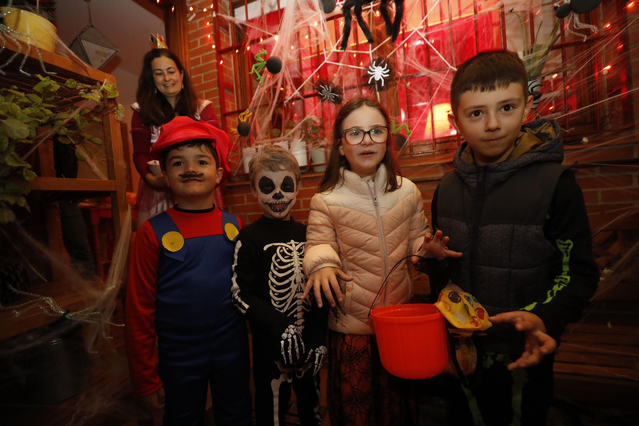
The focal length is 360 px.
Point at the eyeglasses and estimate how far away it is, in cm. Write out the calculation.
Position in the image: (360, 134)
Edges: (344, 136), (388, 134)
Apparent span = sqrt((388 - 344)^2 + (136 - 134)^2) = 44 px
Real span ≈ 13.4 cm
Distance from the camera = focal length * real span / apparent span = 360 * 13.4 / 44 = 109.6 cm
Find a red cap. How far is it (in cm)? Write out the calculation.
Position in the image: (189, 134)
Edges: (159, 133), (228, 143)
Apparent span = sqrt((228 - 159)^2 + (143 - 133)^2) = 70 px
Real span ≈ 22.6 cm
Distance from the camera = focal length * real span / apparent span = 360 * 22.6 / 70 = 116.2 cm
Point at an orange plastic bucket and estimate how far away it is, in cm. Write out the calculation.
Position in the image: (411, 339)
Edges: (384, 306), (438, 373)
Apparent span = sqrt((438 - 384)^2 + (373 - 306)^2) = 86 px
Real span ≈ 20.9 cm
Distance from the camera = focal length * real span / apparent span = 360 * 20.9 / 86 = 87.5 cm
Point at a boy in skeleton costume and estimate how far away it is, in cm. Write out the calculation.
Position in the image: (279, 295)
Edges: (267, 145), (283, 423)
Apparent span = sqrt((283 - 267)^2 + (423 - 145)^2) = 278 px
Real span ≈ 87.0 cm
Distance from the camera = focal length * real span / apparent span = 360 * 87.0 / 278 = 112.7 cm
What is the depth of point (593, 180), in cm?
143.3
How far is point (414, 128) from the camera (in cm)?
186.7
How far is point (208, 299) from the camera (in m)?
1.13
